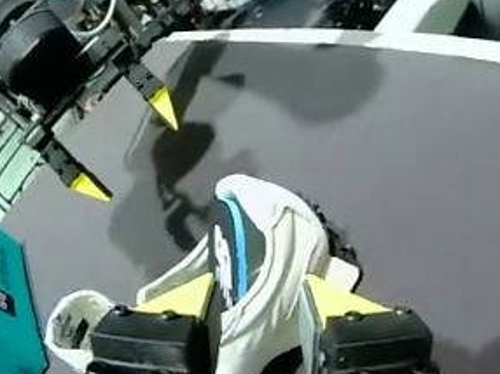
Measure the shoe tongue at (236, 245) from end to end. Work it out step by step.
True size ~ 6.6 cm
Opposite edges: (232, 195), (242, 298)
Apparent size = sqrt((242 - 232)**2 + (298 - 195)**2) = 103 px
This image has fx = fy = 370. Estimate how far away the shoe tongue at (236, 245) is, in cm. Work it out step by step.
Distance from the camera = focal length * true size / apparent size = 370 * 6.6 / 103 = 23.7 cm
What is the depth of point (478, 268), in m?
0.233
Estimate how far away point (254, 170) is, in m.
0.428
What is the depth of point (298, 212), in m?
0.244
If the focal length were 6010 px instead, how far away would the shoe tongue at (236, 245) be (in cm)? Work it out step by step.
Distance from the camera = focal length * true size / apparent size = 6010 * 6.6 / 103 = 385.1 cm
